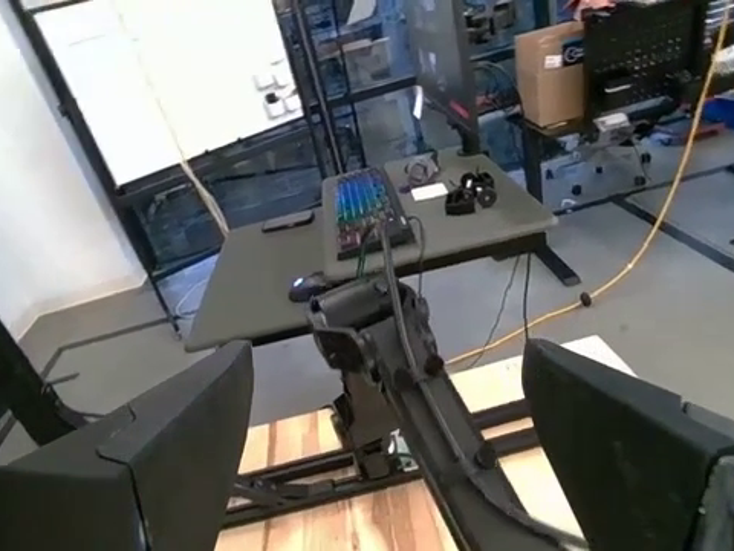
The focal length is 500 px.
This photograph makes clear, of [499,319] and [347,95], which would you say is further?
[347,95]

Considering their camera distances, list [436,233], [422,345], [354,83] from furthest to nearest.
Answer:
[354,83]
[436,233]
[422,345]

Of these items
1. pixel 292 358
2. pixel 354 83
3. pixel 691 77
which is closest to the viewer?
pixel 691 77

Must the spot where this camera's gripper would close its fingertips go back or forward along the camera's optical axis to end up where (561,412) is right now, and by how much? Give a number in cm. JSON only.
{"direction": "back", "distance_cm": 1.9}

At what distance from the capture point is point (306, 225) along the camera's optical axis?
4.551 feet

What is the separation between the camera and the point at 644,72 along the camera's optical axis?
6.785ft

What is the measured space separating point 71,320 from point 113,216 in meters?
0.823

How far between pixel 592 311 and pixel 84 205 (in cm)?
305.9

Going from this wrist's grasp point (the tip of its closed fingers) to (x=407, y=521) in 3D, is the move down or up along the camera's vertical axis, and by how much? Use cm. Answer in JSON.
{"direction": "down", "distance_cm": 29.9}

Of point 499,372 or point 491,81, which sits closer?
point 499,372

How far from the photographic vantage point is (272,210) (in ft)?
11.148

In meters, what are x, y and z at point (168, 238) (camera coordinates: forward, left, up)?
(3.303, 1.349, 0.255)

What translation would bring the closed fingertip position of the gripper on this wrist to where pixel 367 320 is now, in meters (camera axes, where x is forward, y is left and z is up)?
(0.300, 0.006, -0.019)

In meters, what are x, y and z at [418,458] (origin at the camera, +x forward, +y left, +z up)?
(0.315, -0.032, -0.116)

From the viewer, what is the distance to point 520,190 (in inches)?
43.17

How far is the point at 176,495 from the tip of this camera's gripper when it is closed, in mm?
54

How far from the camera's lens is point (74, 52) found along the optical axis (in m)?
2.464

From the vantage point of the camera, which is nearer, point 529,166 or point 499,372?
point 499,372

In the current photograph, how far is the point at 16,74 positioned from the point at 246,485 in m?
3.138

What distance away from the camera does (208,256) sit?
3.371 m

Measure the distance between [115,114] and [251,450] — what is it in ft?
8.149

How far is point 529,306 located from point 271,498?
6.527 ft

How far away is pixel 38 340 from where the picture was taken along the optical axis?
10.618ft

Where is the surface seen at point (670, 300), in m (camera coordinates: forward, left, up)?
(2.250, -1.351, -0.113)

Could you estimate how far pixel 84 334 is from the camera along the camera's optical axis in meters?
3.157

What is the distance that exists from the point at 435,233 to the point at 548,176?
2.908 m

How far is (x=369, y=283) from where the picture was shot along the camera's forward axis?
43.0cm
